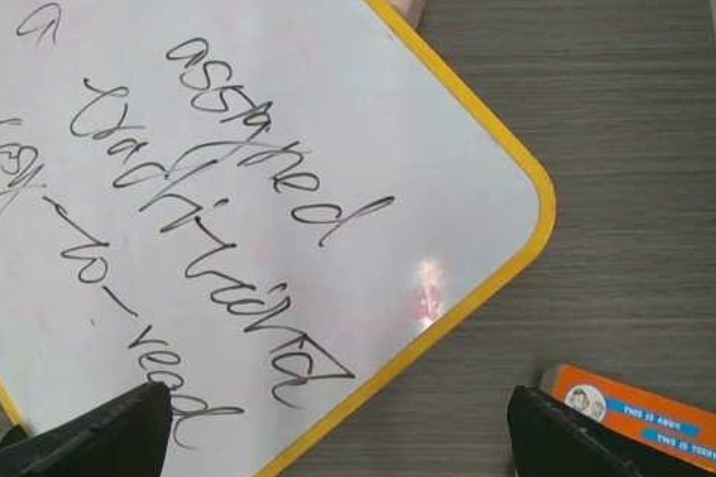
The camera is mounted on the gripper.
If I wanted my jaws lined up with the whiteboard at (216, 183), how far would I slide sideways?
Left 5.7cm.
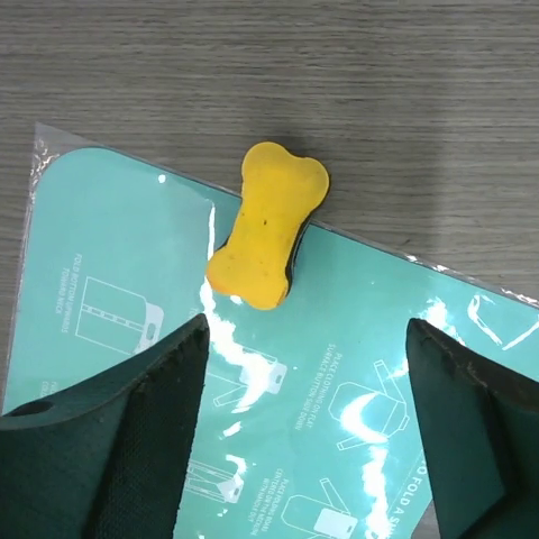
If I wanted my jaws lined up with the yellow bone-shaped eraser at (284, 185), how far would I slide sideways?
Left 1.2cm.
